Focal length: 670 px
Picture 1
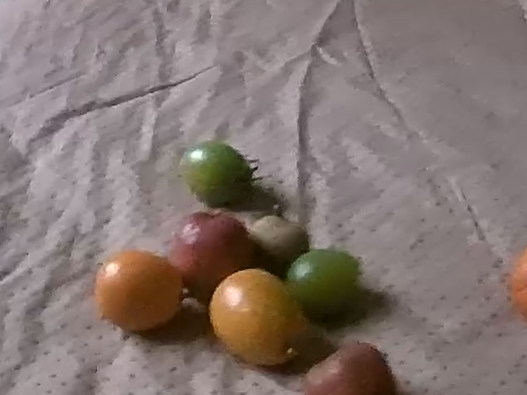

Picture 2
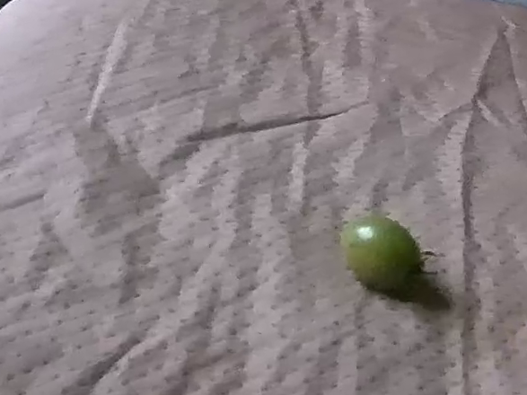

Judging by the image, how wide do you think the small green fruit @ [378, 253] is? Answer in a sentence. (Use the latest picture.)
The real-world width of the small green fruit @ [378, 253] is close to 3.8 centimeters.
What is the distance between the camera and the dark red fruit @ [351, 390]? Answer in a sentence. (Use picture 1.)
Relative to the camera, the dark red fruit @ [351, 390] sits at a depth of 21.3 centimeters.
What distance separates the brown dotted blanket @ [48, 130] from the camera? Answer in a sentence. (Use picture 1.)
Relative to the camera, the brown dotted blanket @ [48, 130] sits at a depth of 38.3 centimeters.
